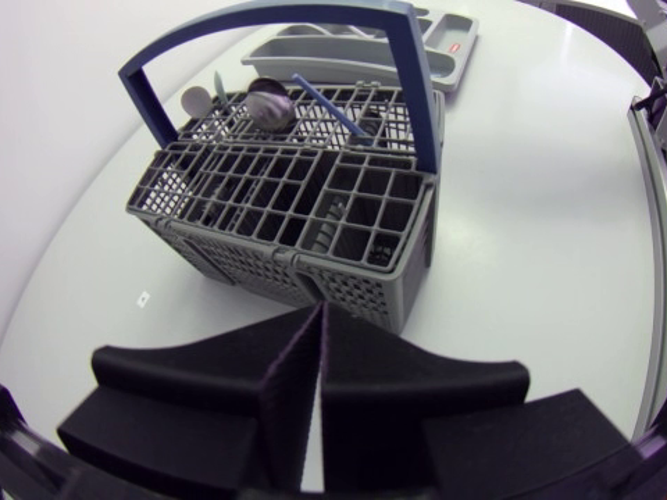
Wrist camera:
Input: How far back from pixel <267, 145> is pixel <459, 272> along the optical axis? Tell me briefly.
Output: 5.3 centimeters, approximately.
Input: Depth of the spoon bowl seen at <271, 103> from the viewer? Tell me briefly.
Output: Looks like 18.7 centimeters.
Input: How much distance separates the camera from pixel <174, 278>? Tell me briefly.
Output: About 32.0 centimeters.
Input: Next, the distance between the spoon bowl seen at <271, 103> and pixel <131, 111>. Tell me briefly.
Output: About 56.9 centimeters apart.
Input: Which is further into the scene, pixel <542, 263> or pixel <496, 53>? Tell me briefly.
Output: Pixel <496, 53> is farther.
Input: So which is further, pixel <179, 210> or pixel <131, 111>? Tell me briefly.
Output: That would be pixel <131, 111>.
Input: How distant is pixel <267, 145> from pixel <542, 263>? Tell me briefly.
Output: That's roughly 24.7 centimeters.
